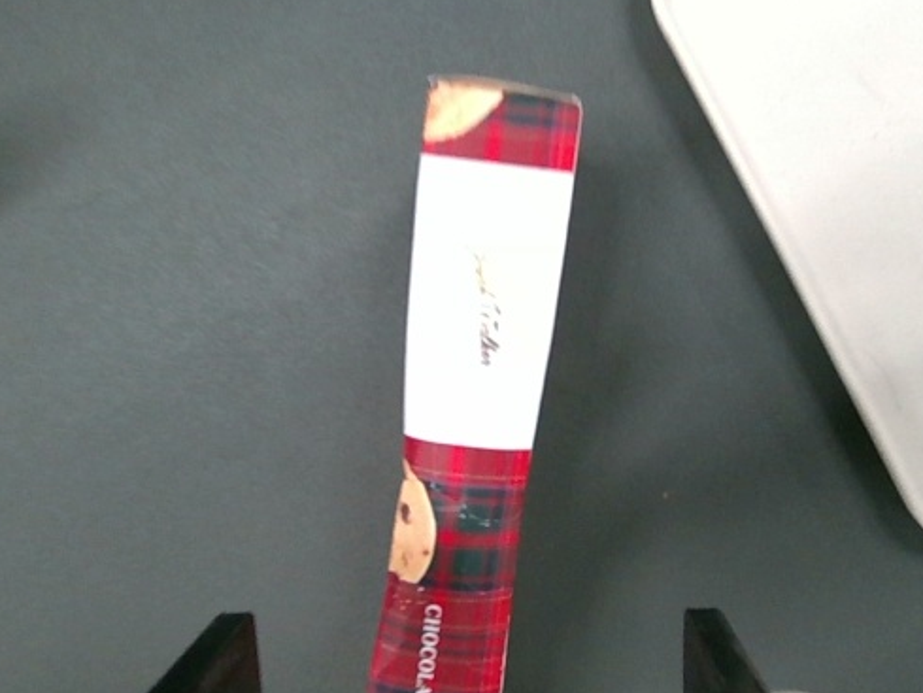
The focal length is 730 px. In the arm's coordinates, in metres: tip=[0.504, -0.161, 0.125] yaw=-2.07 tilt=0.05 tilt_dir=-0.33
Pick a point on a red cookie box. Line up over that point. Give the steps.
Red cookie box: pixel (457, 593)
Where the gripper would land: (473, 563)
Gap right in the picture ≈ -0.005 m
Gap up in the picture ≈ -0.008 m
Picture right, in the arm's axes = (cos(yaw), sin(yaw)) = (cos(-2.07), sin(-2.07)) = (-0.479, -0.878)
Picture up, in the arm's axes = (-sin(yaw), cos(yaw)) = (0.878, -0.479)
Move = gap right * picture right + gap up * picture up = -0.005 * (-0.479, -0.878) + (-0.008) * (0.878, -0.479) = (-0.005, 0.008) m
Goal = tip + move = (0.504, -0.161) + (-0.005, 0.008) = (0.499, -0.153) m
Distance to move = sqrt((-0.005)^2 + 0.008^2) = 0.009 m
Already lined up (within 0.02 m)? 0.009 < 0.02, so yes
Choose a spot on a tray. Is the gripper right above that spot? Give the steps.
Tray: pixel (912, 163)
Where the gripper would land: (473, 563)
Gap right in the picture ≈ 0.156 m
Gap up in the picture ≈ 0.115 m
Picture right, in the arm's axes = (cos(yaw), sin(yaw)) = (cos(-2.07), sin(-2.07)) = (-0.479, -0.878)
Picture up, in the arm's axes = (-sin(yaw), cos(yaw)) = (0.878, -0.479)
Move = gap right * picture right + gap up * picture up = 0.156 * (-0.479, -0.878) + 0.115 * (0.878, -0.479) = (0.026, -0.192) m
Goal = tip + move = (0.504, -0.161) + (0.026, -0.192) = (0.530, -0.353) m
Distance to move = sqrt(0.026^2 + (-0.192)^2) = 0.194 m
Lined up (within 0.02 m)? 0.194 >= 0.02, so no
